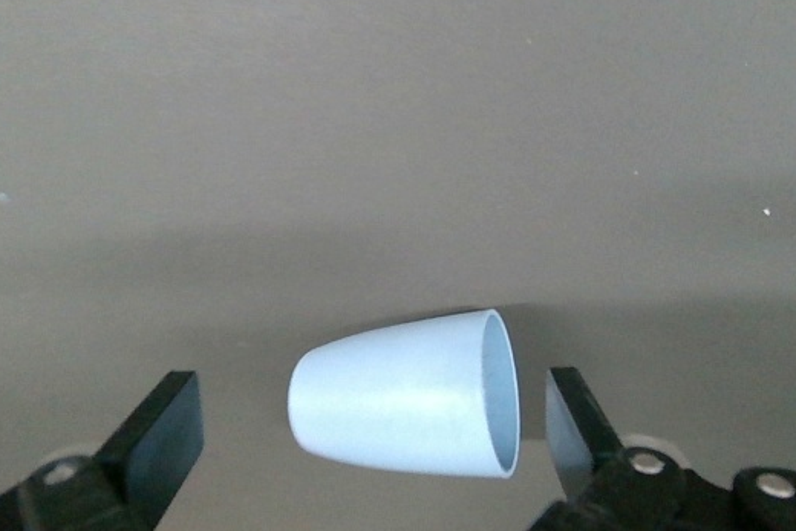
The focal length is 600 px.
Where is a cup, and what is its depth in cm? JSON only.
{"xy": [417, 397], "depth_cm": 26.7}
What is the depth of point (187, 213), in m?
0.350
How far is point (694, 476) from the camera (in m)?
0.109
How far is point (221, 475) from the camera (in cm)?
38.1
